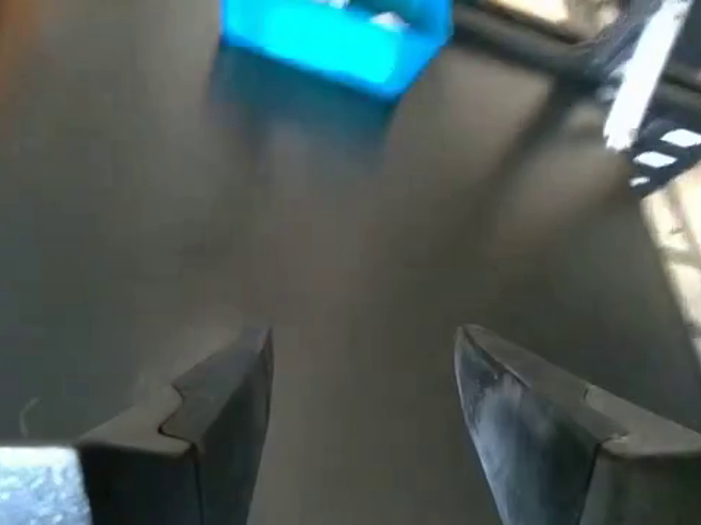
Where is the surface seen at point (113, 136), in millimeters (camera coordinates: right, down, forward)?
(-158, -84, 306)

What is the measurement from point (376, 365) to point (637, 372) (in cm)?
22.1

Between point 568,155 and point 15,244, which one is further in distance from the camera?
point 568,155

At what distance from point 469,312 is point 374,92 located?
21.2 centimetres

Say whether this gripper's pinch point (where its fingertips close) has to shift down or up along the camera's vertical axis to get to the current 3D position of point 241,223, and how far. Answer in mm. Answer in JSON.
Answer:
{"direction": "up", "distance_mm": 46}

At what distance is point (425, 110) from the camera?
0.438 meters

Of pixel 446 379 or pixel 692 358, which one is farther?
pixel 692 358

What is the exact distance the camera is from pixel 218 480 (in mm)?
64

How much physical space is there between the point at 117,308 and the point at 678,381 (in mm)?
415

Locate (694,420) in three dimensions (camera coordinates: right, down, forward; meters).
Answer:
(0.261, 0.121, 0.369)

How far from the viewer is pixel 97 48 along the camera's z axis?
337 mm

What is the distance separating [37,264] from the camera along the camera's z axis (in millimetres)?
249

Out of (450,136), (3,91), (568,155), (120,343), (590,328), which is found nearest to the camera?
(120,343)

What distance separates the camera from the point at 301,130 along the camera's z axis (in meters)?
0.370

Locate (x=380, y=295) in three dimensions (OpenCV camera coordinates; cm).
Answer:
(2.0, 2.2, 32.1)

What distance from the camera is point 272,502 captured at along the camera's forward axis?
0.771 ft

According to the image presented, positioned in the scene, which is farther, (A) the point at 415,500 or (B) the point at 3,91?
(B) the point at 3,91

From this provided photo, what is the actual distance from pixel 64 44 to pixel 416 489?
0.379m

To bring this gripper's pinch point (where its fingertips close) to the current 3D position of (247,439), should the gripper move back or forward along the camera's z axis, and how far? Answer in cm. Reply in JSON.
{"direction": "back", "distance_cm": 3.1}

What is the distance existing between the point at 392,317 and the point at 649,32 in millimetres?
452

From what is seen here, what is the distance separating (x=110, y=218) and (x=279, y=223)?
105 millimetres

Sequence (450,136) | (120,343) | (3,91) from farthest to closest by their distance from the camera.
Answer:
(450,136) > (3,91) > (120,343)

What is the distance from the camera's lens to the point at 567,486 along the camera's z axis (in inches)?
2.67

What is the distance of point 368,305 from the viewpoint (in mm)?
313

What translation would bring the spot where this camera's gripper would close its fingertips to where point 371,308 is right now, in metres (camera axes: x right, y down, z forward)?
(0.009, 0.010, 0.203)

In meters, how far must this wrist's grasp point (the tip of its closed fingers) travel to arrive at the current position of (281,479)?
0.166

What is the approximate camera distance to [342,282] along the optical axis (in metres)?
0.315
